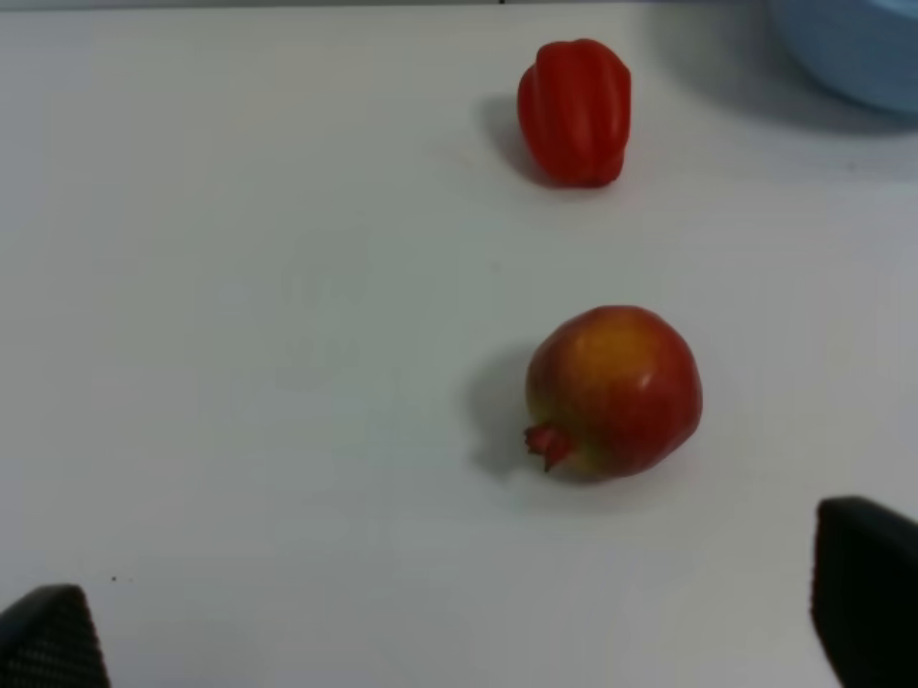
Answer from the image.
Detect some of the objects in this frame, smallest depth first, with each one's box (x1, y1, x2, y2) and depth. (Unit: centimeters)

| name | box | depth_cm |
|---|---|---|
| blue bowl | [769, 0, 918, 115] | 50.1 |
| red bell pepper | [518, 39, 631, 186] | 50.6 |

